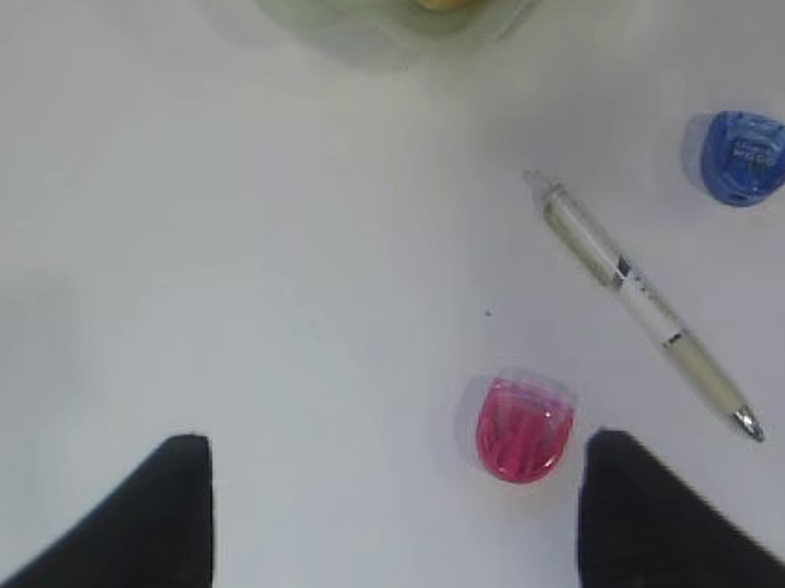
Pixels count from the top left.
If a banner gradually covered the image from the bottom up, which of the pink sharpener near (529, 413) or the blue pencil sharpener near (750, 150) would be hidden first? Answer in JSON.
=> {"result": "the pink sharpener"}
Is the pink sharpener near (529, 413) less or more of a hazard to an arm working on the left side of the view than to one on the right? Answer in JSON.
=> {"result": "less"}
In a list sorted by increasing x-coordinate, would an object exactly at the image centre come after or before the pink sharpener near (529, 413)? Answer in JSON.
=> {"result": "before"}
